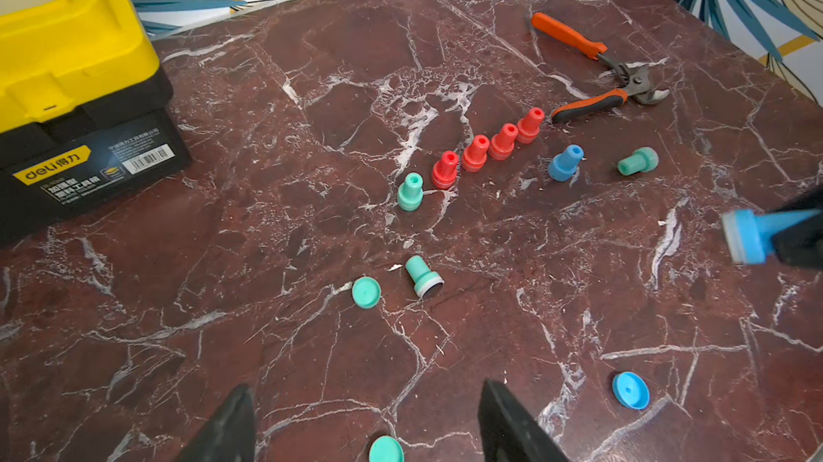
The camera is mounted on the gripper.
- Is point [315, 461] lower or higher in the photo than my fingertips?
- Lower.
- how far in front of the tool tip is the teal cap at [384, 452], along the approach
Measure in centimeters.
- About 10.4 centimeters.
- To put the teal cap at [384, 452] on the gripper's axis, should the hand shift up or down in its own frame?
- Down.
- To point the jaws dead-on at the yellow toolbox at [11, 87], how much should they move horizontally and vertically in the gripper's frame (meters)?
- Left: 0.234 meters; up: 0.038 meters.
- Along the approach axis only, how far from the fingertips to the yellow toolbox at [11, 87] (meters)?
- About 0.178 meters.
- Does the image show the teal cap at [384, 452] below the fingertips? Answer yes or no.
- Yes.
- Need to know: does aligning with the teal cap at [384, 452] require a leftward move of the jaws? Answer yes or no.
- No.
